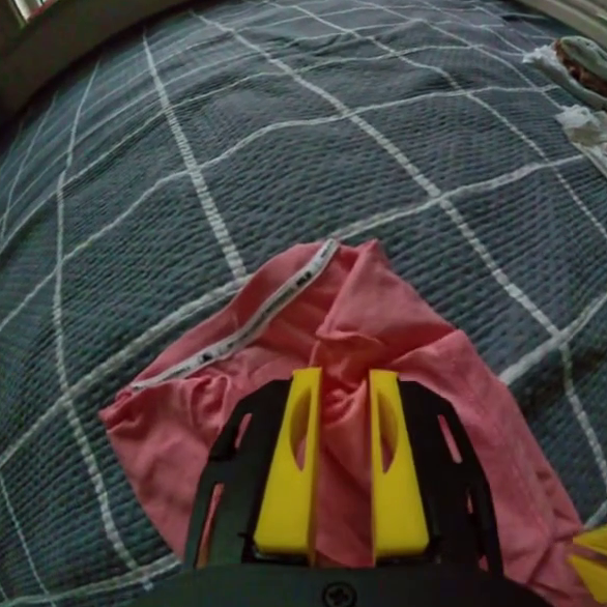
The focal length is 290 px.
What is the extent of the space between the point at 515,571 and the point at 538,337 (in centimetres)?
16.0

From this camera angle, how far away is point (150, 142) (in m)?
0.321

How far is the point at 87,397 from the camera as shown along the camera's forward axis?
19.2 centimetres

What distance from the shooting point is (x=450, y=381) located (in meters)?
0.154

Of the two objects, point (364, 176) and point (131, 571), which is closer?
point (131, 571)

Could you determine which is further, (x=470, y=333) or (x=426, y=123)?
(x=426, y=123)

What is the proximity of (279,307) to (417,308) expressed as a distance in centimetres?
8.7

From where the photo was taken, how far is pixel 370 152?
10.43 inches

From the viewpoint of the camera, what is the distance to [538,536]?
0.316 ft

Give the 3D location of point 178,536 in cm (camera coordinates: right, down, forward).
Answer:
(-8.7, 14.1, 13.9)

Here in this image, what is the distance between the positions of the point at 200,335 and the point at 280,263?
7.1 centimetres

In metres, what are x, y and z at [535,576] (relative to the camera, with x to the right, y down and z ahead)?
(0.145, 0.165, 0.088)

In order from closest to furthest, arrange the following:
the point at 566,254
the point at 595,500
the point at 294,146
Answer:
the point at 595,500
the point at 566,254
the point at 294,146

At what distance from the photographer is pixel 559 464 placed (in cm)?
13.2

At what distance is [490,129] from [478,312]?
25.2 centimetres

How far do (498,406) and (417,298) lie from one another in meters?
0.085

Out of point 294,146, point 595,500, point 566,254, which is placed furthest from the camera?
point 294,146

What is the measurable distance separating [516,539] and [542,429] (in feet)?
0.269

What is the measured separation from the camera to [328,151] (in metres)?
0.268

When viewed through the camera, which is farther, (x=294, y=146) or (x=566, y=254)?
(x=294, y=146)

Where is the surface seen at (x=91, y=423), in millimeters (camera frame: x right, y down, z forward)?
(-169, 80, 183)

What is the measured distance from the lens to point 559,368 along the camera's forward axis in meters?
0.154

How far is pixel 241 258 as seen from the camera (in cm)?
22.4
